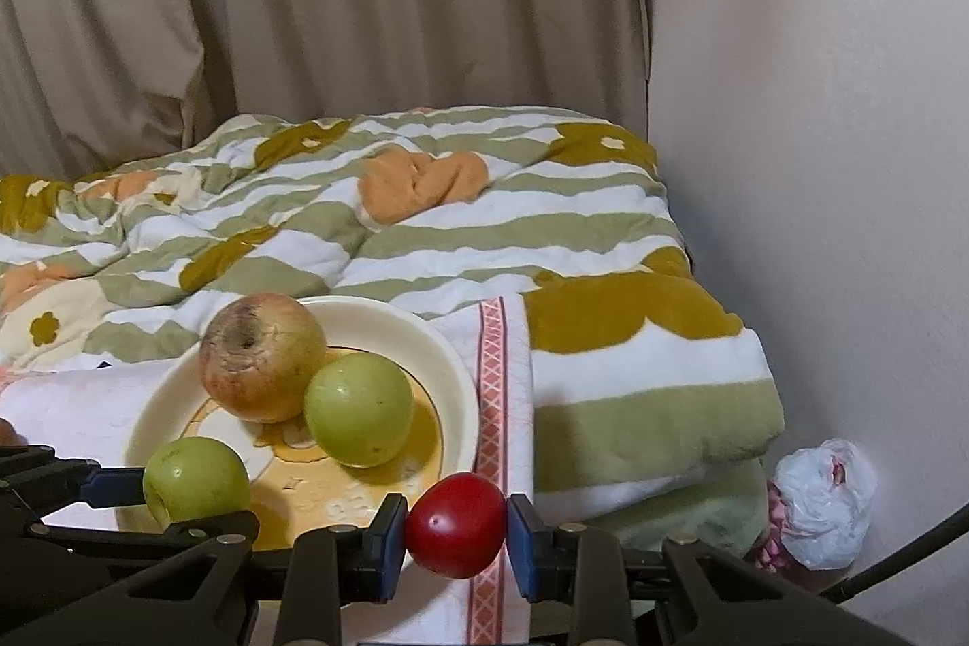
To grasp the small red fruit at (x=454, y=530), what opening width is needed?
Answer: A grasp on the small red fruit at (x=454, y=530) requires a jaw opening of about 1.0 in.
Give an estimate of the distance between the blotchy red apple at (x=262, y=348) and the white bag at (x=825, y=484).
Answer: Measured in 3D, the distance from the blotchy red apple at (x=262, y=348) to the white bag at (x=825, y=484) is 23.8 in.
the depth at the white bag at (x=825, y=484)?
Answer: Measured from the camera, the white bag at (x=825, y=484) is 18.8 in away.
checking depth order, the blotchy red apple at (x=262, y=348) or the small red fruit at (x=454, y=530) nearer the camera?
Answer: Between the blotchy red apple at (x=262, y=348) and the small red fruit at (x=454, y=530), the lens is nearest to the small red fruit.
